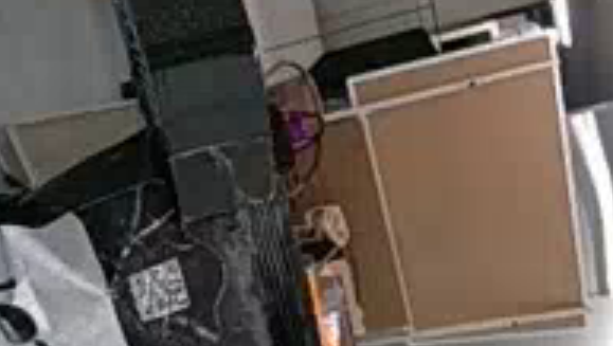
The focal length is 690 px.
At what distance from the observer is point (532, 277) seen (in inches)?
143.84

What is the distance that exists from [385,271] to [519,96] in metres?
1.086

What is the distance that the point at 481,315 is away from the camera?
371.3 cm

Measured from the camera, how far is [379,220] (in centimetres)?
368.7

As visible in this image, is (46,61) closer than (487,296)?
Yes

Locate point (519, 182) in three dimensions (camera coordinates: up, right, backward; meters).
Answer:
(-0.056, 1.034, -3.593)

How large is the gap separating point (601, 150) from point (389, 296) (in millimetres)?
1494

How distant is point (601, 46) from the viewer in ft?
15.747

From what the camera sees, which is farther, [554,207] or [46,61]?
[554,207]

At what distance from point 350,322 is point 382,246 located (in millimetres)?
1808

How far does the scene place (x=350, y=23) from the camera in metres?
4.798

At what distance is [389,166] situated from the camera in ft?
11.930

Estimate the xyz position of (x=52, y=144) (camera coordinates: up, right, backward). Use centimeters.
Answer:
(9.1, -79.0, -207.4)

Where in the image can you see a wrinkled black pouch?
[211,319]

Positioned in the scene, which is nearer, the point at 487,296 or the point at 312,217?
the point at 312,217

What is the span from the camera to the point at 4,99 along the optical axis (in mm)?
2154

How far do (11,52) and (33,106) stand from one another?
192 millimetres

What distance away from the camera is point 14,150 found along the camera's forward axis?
2.062 m
